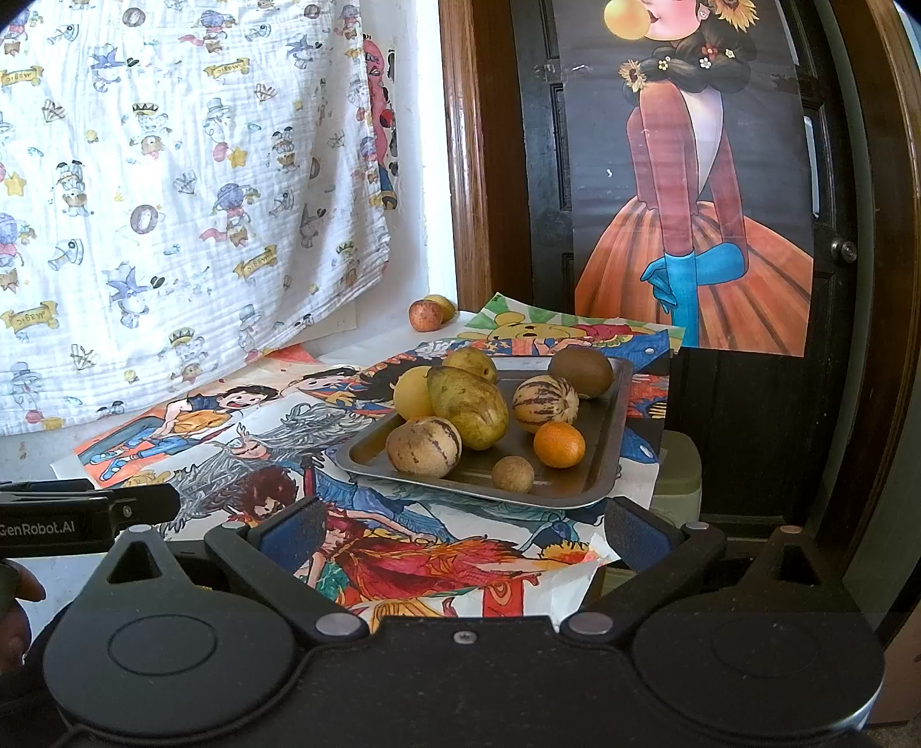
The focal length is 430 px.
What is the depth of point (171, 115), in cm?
34.2
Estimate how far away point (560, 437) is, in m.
0.292
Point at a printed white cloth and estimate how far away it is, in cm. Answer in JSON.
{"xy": [173, 172], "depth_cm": 36.5}
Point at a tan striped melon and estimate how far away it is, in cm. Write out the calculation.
Pixel: (423, 446)
Edge pixels: (386, 440), (461, 451)
Apparent size = √((461 - 386)² + (451 - 440)²) = 76 px
Physical size ≈ 5.1 cm
Distance from the camera = focal length · physical size / apparent size = 430 · 5.1 / 76 = 28.9 cm
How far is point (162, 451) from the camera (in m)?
0.345
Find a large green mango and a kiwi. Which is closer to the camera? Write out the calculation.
Large green mango: at (469, 414), depth ≈ 31.4 cm
Kiwi: at (582, 364), depth ≈ 39.6 cm
Compare the depths: 31.4 < 39.6
Closer to the camera: large green mango
